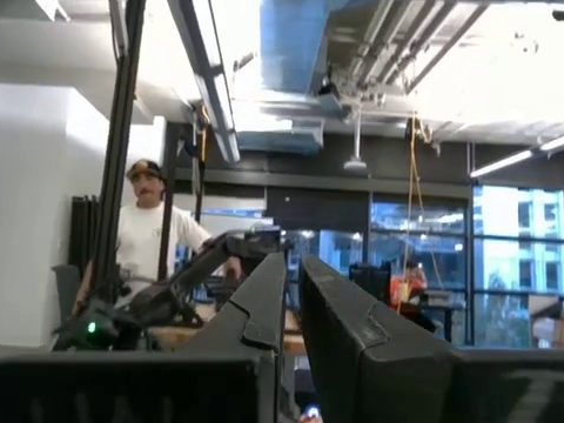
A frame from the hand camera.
Camera-to-point (470, 101) range? Tell me briefly.
About 4.06 m from the camera.

What's the range from the camera to point (464, 241)? Answer in a sentence.
I'd estimate 4.78 m.

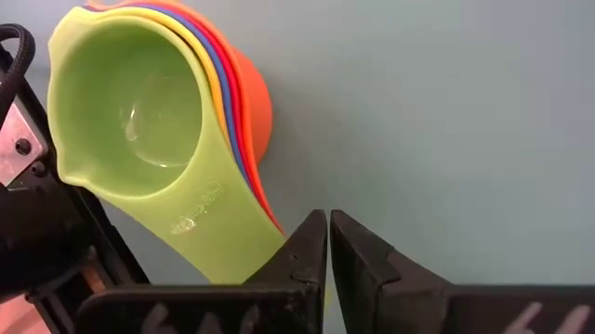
Camera-to-point (135, 203) range? Tell me briefly.
About 0.11 m from the camera.

What's the range from the camera to point (218, 35)? Answer in a sentence.
I'd estimate 0.11 m.

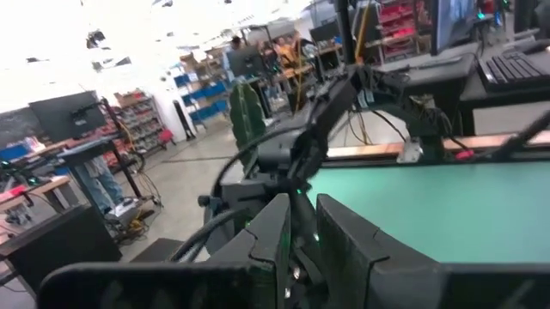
Camera-to-point (399, 67) range? Tell me briefly.
About 1.27 m from the camera.

What's the range from the camera to point (534, 222)? Answer in a sentence.
I'd estimate 0.46 m.

